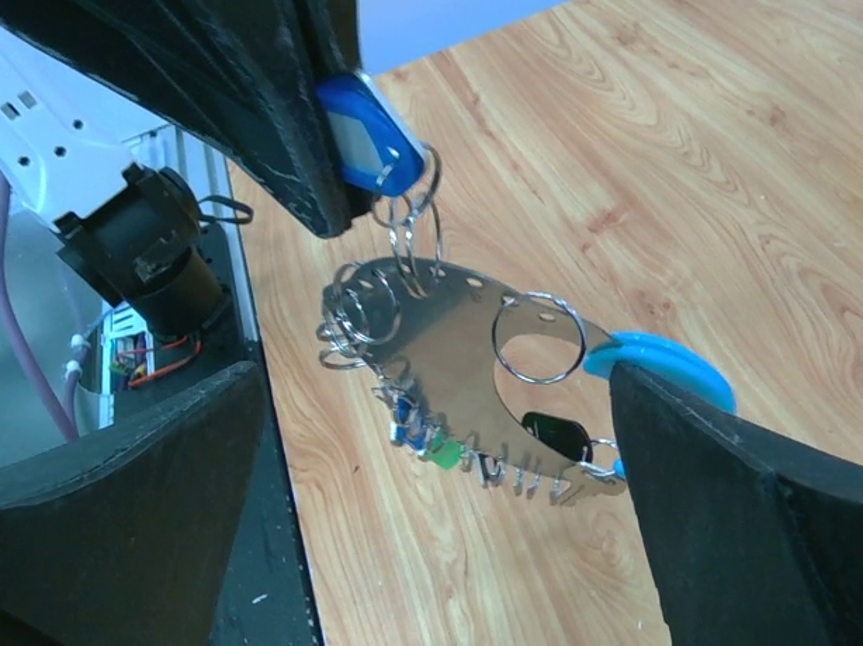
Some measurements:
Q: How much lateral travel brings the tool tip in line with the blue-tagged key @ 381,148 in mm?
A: left: 5
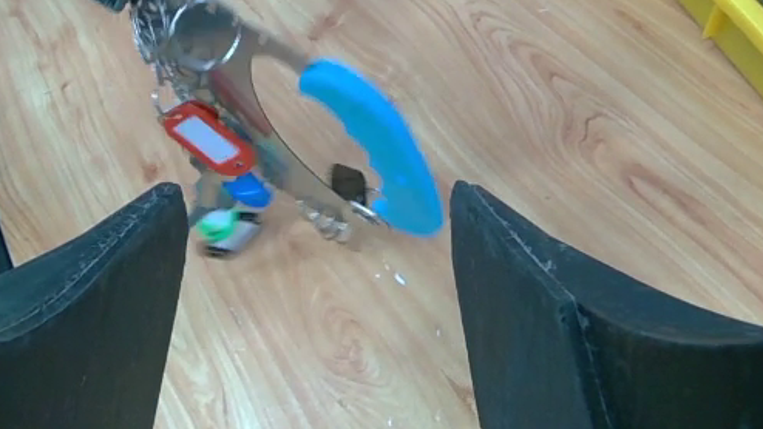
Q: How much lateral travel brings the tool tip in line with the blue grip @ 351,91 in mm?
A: right: 17
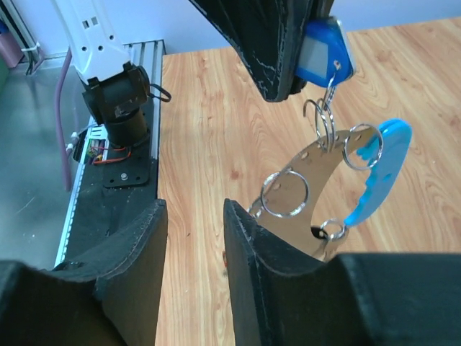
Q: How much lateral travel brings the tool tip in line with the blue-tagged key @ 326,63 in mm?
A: right: 51
